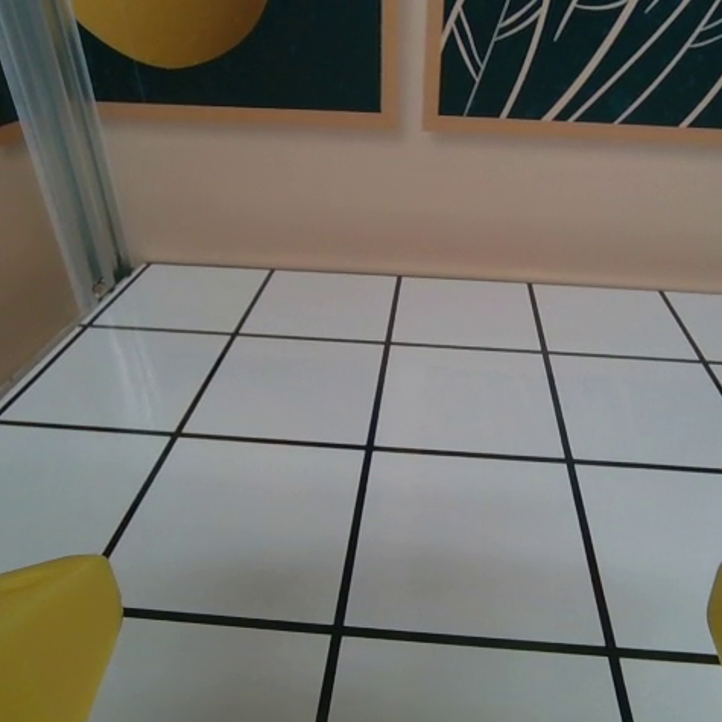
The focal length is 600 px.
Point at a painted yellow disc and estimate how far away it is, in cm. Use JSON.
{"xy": [167, 34], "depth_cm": 42.1}
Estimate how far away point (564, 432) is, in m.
0.32
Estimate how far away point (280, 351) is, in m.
0.38
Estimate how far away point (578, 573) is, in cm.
24.2
